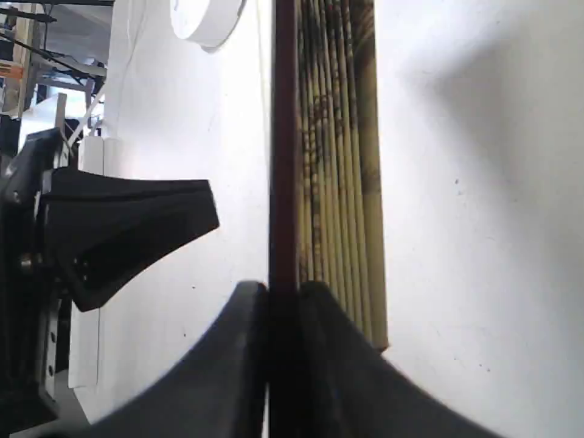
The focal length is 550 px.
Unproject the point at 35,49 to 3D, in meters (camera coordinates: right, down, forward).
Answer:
(-1.358, -0.898, 2.889)

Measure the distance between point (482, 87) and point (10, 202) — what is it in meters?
0.215

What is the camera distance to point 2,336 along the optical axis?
0.237 m

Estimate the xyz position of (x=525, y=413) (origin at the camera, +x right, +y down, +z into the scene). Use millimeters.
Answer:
(91, 76, 225)

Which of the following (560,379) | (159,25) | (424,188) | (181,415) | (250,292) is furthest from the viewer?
(159,25)

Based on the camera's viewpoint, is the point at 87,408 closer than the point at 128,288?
No

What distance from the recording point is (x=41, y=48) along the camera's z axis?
9.617ft

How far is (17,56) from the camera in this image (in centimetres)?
302.1

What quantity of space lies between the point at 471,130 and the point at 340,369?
198 mm

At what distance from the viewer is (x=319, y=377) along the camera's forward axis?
0.085 meters

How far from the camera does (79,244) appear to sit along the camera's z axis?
24.5cm

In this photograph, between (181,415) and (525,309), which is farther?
(525,309)

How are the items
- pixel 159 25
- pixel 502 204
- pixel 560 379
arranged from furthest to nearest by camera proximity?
pixel 159 25
pixel 502 204
pixel 560 379

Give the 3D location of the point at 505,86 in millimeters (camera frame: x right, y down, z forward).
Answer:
(92, -57, 239)

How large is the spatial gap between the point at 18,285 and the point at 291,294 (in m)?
0.177

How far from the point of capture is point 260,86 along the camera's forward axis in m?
0.443

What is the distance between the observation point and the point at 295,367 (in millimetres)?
106

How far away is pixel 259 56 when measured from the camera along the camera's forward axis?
44.7 centimetres

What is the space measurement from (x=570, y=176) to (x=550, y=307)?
5.1 cm

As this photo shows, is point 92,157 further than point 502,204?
Yes

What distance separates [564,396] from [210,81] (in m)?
0.424

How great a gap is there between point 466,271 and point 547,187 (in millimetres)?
53

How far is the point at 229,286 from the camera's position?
18.52 inches
